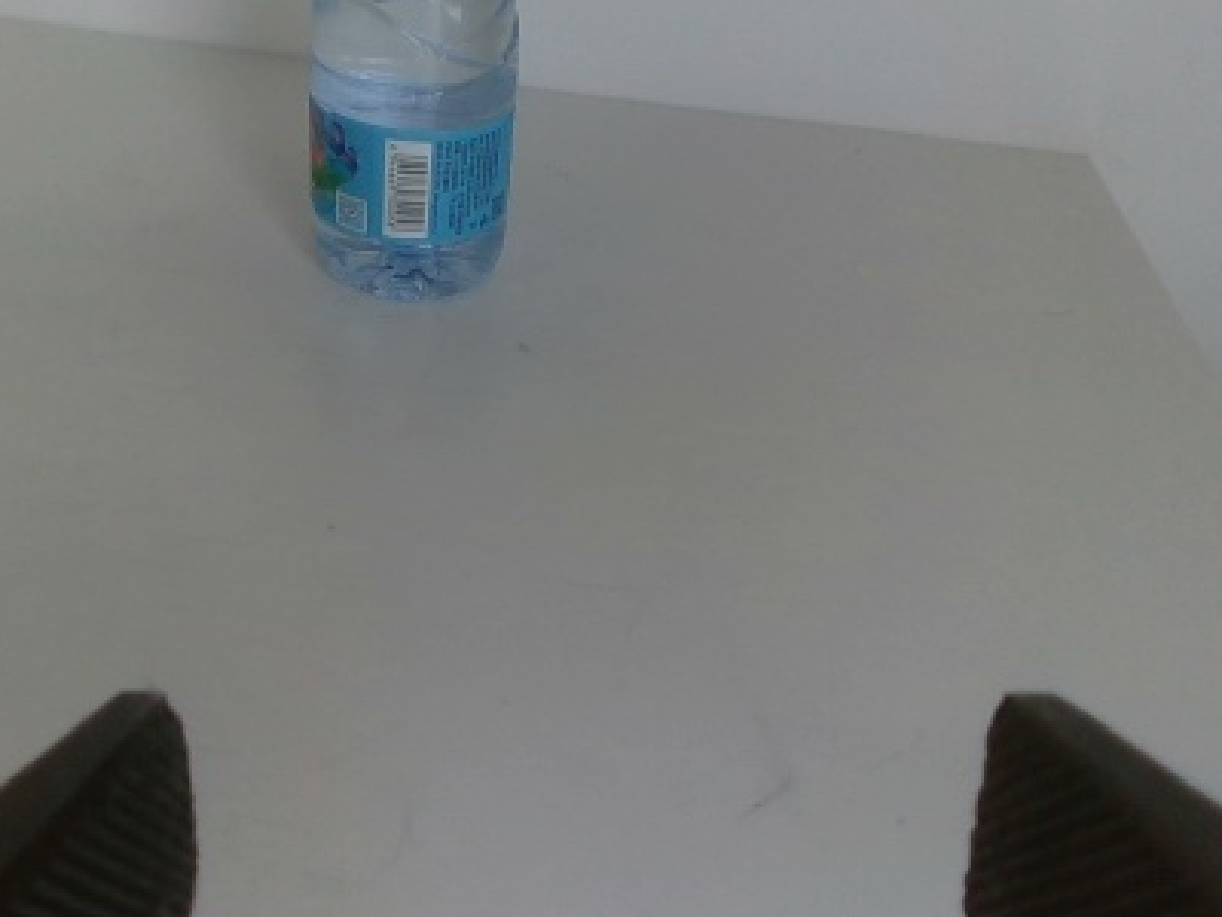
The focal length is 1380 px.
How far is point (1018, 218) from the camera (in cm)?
55.3
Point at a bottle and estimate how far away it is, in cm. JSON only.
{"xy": [413, 77], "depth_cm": 40.1}
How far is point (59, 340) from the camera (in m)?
0.42
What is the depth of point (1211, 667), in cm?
33.8
